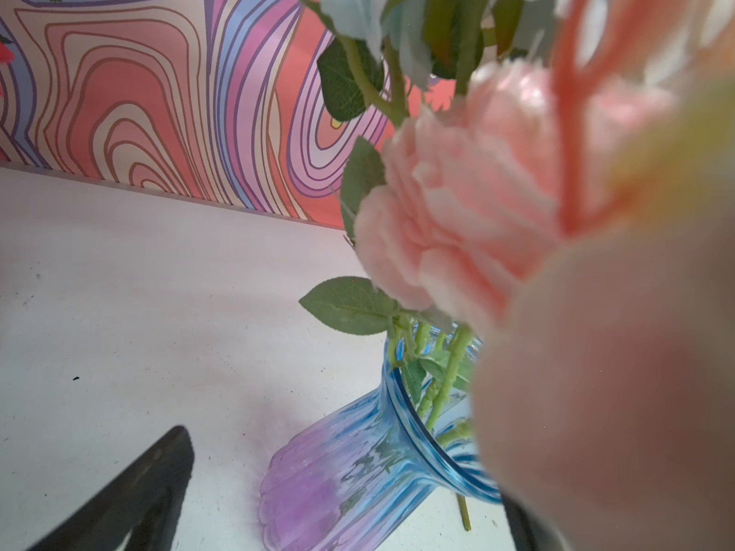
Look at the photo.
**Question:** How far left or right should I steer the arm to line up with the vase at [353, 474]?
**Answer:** right 0.3 inches

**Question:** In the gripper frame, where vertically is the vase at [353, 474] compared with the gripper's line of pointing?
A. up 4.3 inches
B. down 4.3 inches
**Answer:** B

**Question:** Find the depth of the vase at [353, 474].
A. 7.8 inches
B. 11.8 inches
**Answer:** A

